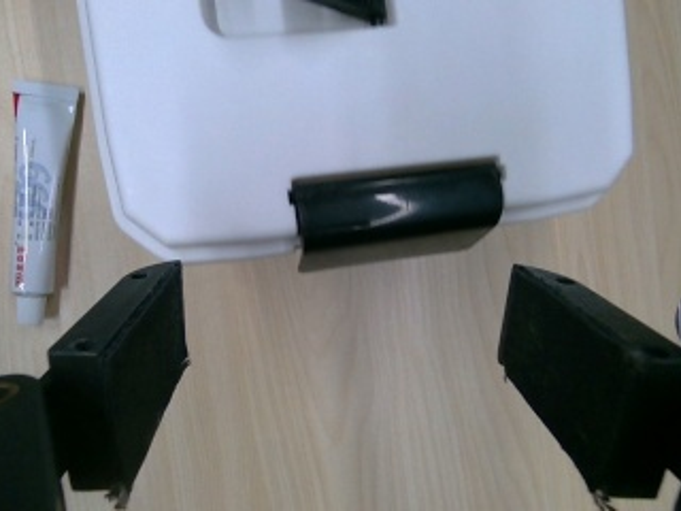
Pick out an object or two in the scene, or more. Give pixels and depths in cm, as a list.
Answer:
- tube [41,203]: 23.6 cm

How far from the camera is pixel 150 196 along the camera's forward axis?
131 mm

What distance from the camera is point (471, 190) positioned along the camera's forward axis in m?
0.152

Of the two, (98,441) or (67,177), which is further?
(67,177)

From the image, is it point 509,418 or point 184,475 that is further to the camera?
point 509,418

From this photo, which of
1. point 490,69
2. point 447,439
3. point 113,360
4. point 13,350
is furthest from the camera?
point 447,439

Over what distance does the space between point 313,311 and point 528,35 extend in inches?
7.46

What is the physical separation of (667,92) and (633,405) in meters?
0.364

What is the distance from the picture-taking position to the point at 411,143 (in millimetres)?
148

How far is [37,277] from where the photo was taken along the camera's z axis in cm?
23.5

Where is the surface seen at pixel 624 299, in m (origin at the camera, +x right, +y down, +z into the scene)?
(0.200, 0.031, 0.347)

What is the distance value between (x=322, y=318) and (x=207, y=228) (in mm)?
168

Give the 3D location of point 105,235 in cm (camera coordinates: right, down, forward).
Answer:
(-13.8, -1.2, 26.0)

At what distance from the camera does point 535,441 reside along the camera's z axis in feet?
1.094

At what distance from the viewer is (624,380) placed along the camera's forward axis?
7.1cm

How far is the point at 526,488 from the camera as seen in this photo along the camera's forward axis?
1.095 ft

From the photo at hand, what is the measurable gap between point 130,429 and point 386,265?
241 millimetres

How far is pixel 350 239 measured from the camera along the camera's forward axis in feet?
0.475
